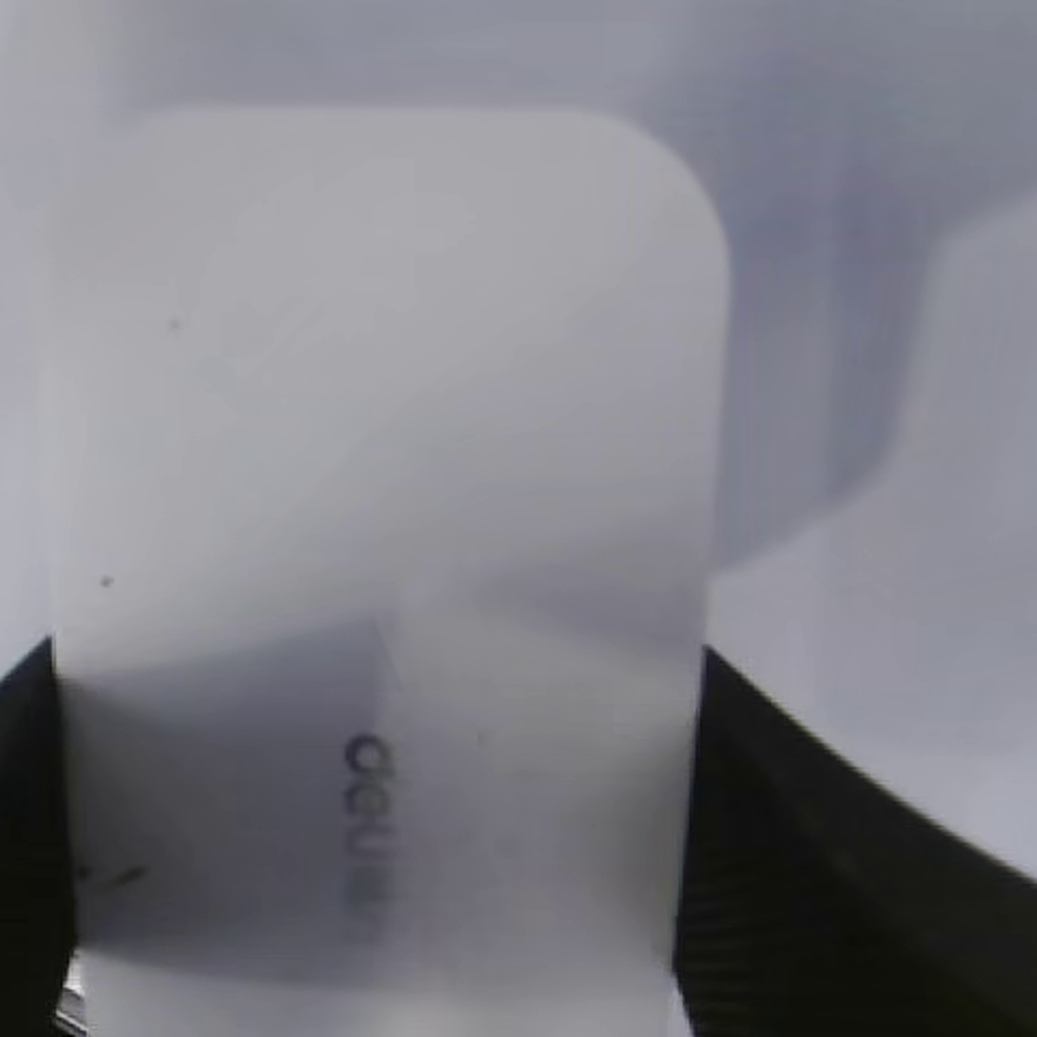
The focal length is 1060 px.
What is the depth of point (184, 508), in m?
0.095
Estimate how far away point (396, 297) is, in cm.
9.1
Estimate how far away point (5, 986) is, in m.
0.085
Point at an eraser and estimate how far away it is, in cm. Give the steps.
Position in the image: (376, 582)
Edges: (62, 570), (705, 578)
Apparent size = sqrt((705 - 62)^2 + (578 - 570)^2) = 643 px
True size: about 5.9 cm
Depth = focal length * true size / apparent size = 1060 * 5.9 / 643 = 9.7 cm
